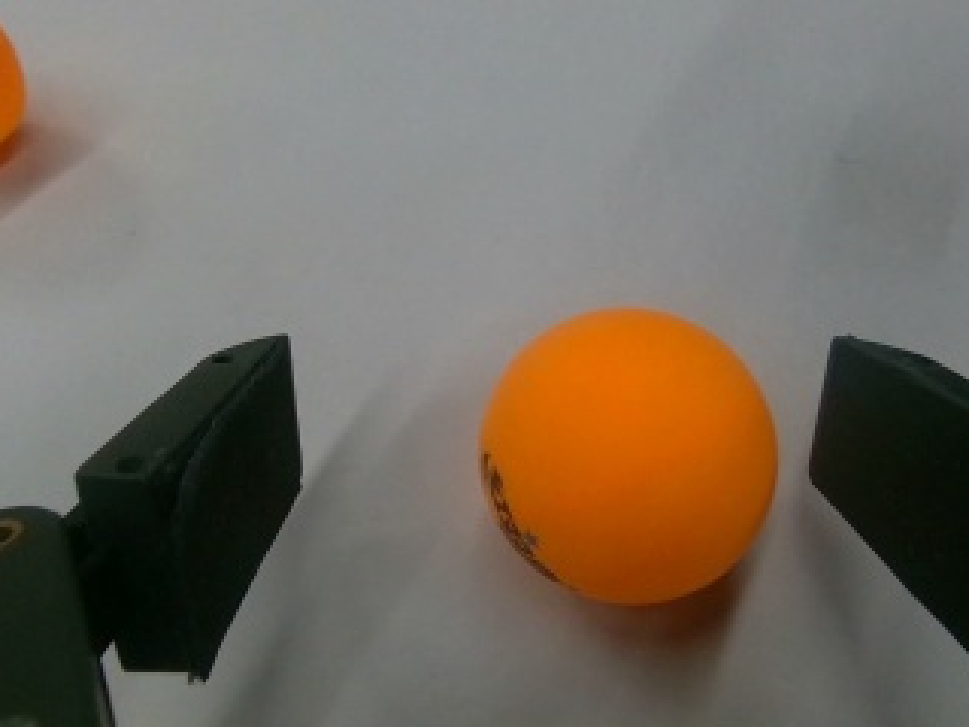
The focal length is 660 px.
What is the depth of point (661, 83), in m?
0.168
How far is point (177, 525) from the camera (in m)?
0.061
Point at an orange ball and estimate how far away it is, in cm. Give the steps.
Pixel: (628, 455)
Edge pixels: (482, 457), (776, 457)
Apparent span = 776 − 482 = 294 px
Physical span ≈ 3.6 cm
Depth = focal length × physical span / apparent span = 660 × 3.6 / 294 = 8.1 cm
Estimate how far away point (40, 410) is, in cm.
11.6
